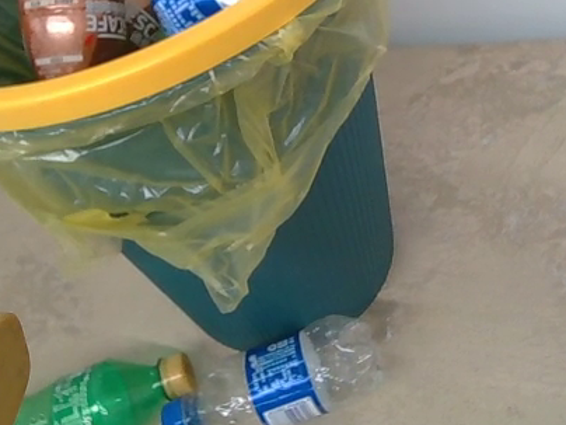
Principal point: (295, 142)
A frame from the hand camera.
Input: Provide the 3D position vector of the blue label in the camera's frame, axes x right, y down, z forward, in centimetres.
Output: (-0.7, 15.4, 36.0)
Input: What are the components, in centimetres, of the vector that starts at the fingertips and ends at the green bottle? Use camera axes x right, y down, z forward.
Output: (-14.8, 15.8, 28.5)
